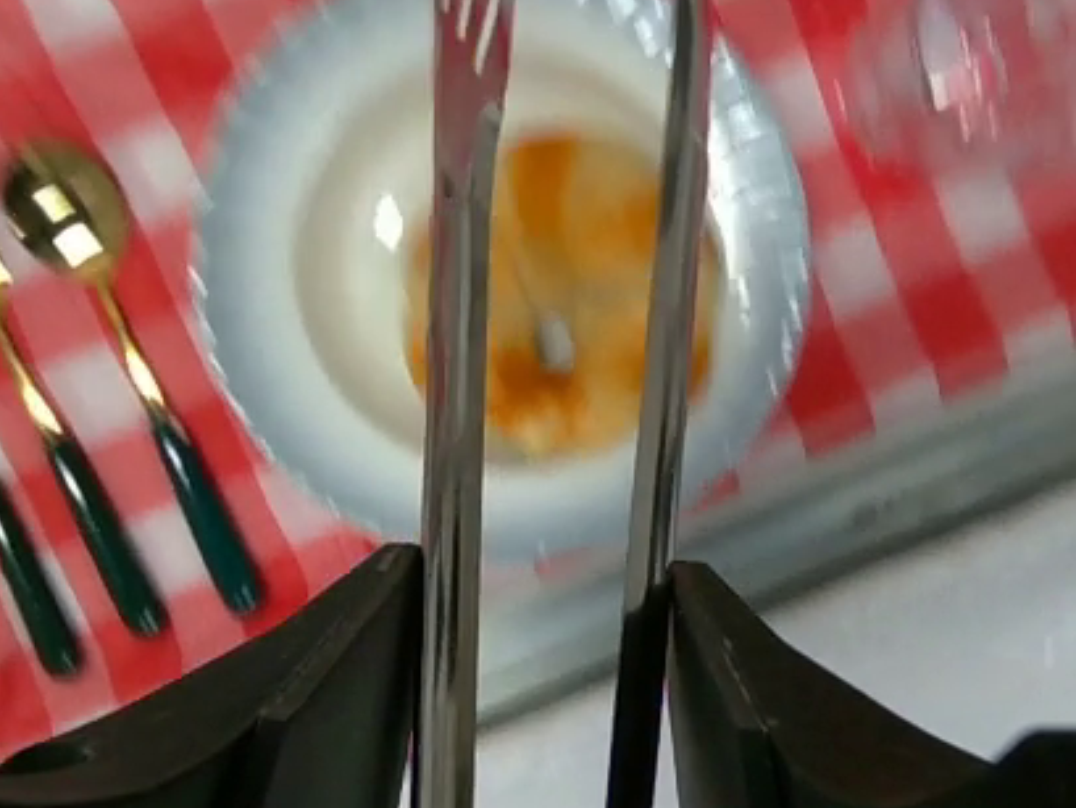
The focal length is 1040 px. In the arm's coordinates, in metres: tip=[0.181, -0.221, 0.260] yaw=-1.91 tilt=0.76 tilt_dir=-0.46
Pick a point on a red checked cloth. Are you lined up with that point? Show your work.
Red checked cloth: pixel (88, 1)
Spot straight below the gripper: (496, 425)
Error right in the image ≈ -0.138 m
Error up in the image ≈ 0.144 m
Image right, in the arm's axes = (cos(yaw), sin(yaw)) = (cos(-1.91), sin(-1.91)) = (-0.333, -0.943)
Image up, in the arm's axes = (-sin(yaw), cos(yaw)) = (0.943, -0.333)
Move = error right × image right + error up × image up = -0.138 × (-0.333, -0.943) + 0.144 × (0.943, -0.333) = (0.182, 0.082) m
Goal = tip + move = (0.181, -0.221) + (0.182, 0.082) = (0.363, -0.139) m
Distance to move = √(0.182² + 0.082²) = 0.200 m
Lined up (within 0.02 m)? 0.200 ≥ 0.02, so no
